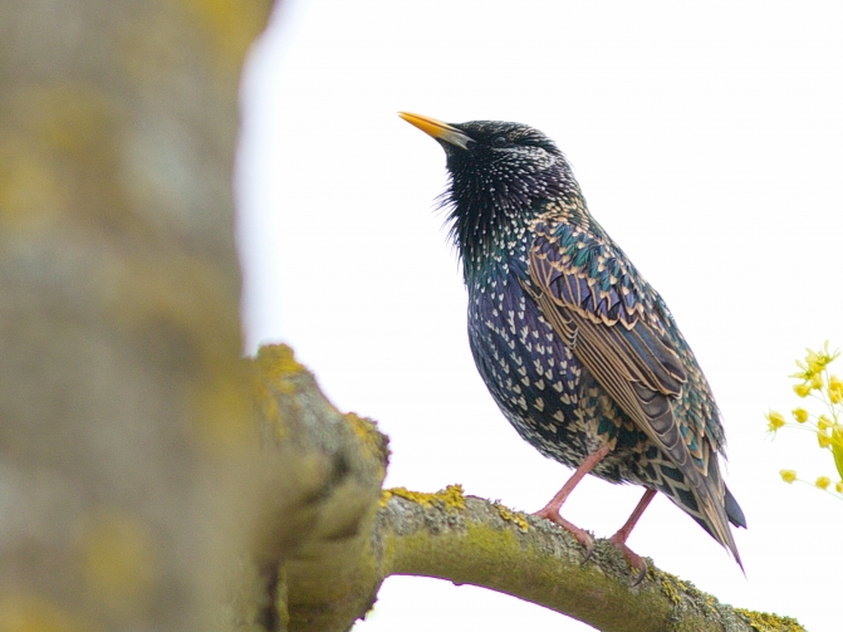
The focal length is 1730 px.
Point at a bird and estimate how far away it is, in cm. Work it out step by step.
Position in the image: (576, 334)
Edges: (455, 123), (741, 568)
Size in the image = √((741 − 455)² + (568 − 123)²) = 529 px
True size ≈ 17.6 cm
Depth = focal length × true size / size in the image = 1730 × 17.6 / 529 = 57.6 cm
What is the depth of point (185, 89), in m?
0.255
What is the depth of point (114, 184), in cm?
25.2
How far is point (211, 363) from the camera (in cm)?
25.3
